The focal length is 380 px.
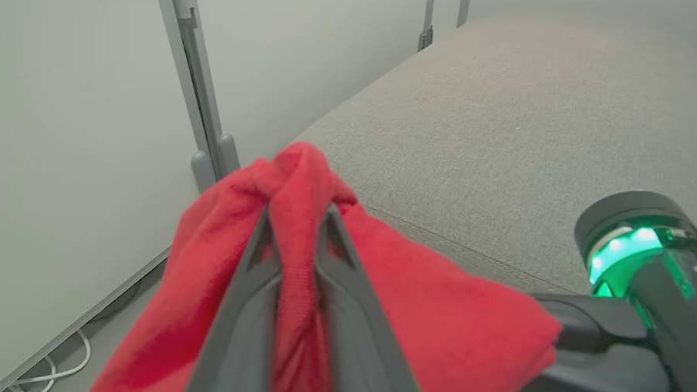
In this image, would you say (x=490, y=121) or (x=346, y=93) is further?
(x=346, y=93)

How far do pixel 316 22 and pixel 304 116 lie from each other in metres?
0.242

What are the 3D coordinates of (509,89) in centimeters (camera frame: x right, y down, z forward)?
(25.9, -17.4, 63.9)

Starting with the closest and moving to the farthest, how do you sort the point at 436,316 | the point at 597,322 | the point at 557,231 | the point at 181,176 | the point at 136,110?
the point at 436,316, the point at 597,322, the point at 557,231, the point at 136,110, the point at 181,176

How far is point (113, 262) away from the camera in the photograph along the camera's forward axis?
0.658m

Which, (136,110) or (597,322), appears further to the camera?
(136,110)

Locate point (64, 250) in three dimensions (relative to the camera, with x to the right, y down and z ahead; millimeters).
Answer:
(-459, 90, 570)

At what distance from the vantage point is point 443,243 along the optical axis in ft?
1.402

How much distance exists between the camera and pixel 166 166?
0.695 metres

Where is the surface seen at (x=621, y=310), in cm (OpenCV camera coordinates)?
(8.2, 3.4, 12.1)

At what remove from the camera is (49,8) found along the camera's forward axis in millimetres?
445

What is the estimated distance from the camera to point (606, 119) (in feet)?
1.843

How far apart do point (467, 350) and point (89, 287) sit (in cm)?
73.8

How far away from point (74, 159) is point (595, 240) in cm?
64.5

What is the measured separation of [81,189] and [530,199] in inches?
25.08

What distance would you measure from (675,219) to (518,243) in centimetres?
26.4

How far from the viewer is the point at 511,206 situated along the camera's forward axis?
431 millimetres

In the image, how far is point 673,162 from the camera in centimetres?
48.9

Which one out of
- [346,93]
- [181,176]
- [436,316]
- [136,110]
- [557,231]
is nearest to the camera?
[436,316]

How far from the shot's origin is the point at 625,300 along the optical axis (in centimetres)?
12.6

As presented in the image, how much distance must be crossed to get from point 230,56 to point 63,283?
20.29 inches

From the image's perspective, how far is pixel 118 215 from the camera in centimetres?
63.9

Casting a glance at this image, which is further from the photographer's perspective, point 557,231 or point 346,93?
point 346,93
